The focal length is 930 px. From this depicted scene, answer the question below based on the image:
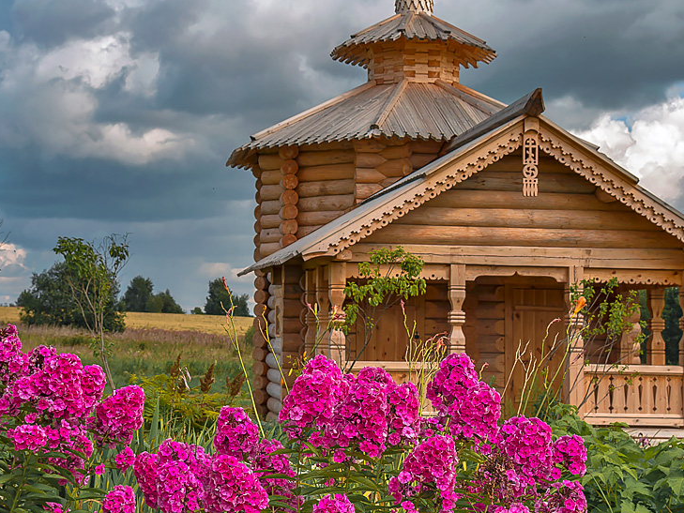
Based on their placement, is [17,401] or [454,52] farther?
[454,52]

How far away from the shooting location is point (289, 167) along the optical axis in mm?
19990

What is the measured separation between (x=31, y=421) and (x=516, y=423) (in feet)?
6.59

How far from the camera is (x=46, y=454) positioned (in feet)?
13.2

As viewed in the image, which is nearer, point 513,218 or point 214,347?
point 513,218

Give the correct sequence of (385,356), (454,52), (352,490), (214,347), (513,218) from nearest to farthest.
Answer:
(352,490), (513,218), (385,356), (454,52), (214,347)

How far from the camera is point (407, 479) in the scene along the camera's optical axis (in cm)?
347

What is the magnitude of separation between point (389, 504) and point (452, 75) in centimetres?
1875

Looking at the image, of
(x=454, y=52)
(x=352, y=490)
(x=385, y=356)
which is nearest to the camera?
(x=352, y=490)

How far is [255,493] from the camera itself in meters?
3.49

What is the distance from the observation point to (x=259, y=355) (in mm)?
20952

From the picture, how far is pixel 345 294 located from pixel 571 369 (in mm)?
3759

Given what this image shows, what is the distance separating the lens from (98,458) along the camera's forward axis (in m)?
5.10

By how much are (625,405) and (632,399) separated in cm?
15

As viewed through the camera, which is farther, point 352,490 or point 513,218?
point 513,218

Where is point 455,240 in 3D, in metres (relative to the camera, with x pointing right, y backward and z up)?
(1.79, -14.60, 0.26)

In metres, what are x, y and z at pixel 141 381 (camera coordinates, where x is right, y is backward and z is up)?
(-2.71, -12.72, -1.68)

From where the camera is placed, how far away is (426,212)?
14.5 metres

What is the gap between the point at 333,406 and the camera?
364cm

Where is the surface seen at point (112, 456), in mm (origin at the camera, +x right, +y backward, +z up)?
(-1392, -5726, -1208)

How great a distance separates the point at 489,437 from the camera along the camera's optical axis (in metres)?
3.73

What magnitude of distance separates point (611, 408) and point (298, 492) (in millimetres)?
11966

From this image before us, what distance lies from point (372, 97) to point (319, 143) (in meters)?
2.63
